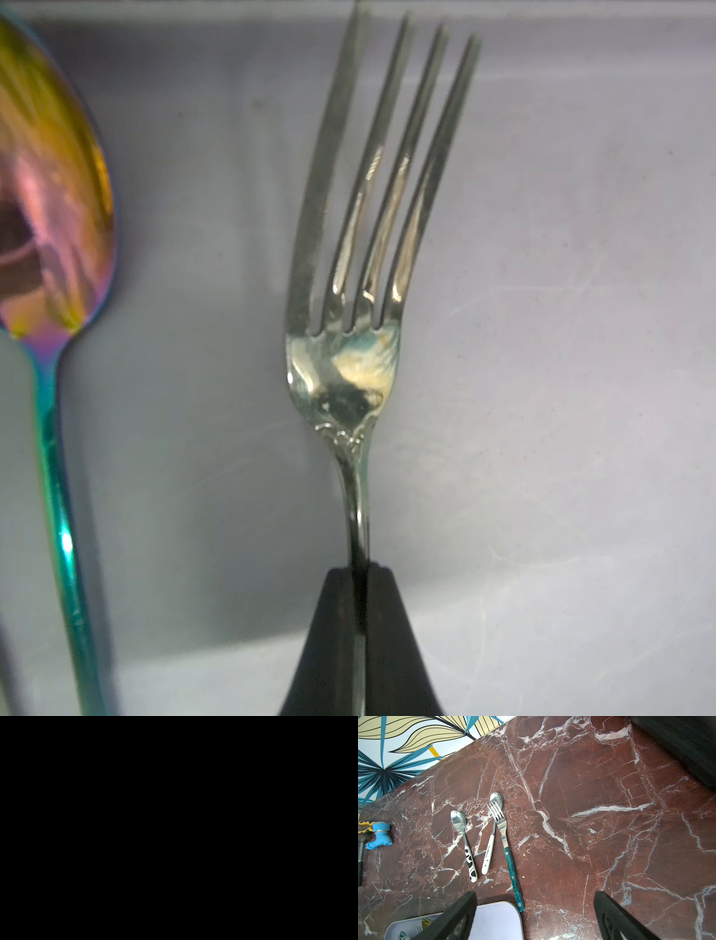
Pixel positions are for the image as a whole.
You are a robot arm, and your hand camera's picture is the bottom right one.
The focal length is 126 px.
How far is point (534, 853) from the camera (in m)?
0.253
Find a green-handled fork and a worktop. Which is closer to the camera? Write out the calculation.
Green-handled fork: at (507, 855), depth ≈ 26.0 cm
Worktop: at (590, 813), depth ≈ 23.6 cm
Comparison: 23.6 < 26.0
Answer: worktop
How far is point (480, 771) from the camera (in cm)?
36.1
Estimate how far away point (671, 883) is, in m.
0.177
